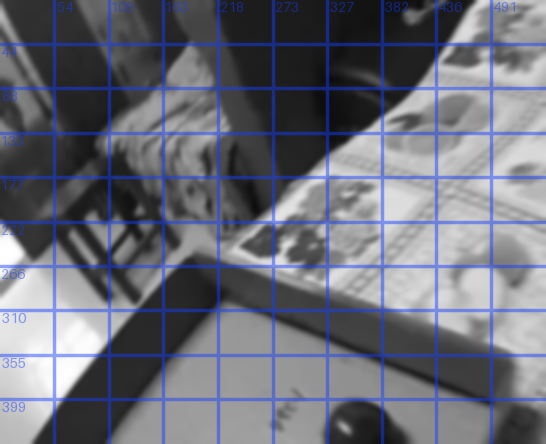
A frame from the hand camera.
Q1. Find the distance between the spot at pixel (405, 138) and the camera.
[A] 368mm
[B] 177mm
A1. [A]

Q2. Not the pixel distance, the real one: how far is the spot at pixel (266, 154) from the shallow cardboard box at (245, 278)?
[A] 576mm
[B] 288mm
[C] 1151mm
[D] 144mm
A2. [C]

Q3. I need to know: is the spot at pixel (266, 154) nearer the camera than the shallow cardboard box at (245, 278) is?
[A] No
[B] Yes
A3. [A]

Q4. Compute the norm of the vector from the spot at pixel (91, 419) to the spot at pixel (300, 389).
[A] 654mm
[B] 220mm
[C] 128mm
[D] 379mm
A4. [C]

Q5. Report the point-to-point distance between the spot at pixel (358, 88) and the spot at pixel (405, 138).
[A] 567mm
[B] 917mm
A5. [B]

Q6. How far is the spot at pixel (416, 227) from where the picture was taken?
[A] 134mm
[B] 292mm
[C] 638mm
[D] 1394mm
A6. [B]

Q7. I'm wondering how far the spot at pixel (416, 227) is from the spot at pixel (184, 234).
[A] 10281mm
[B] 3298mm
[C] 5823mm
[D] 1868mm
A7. [D]

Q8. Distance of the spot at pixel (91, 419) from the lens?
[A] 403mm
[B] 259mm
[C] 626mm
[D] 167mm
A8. [B]

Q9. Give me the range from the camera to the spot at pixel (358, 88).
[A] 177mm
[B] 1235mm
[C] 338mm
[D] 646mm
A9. [B]

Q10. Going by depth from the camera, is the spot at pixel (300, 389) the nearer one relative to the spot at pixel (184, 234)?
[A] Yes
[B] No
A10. [A]

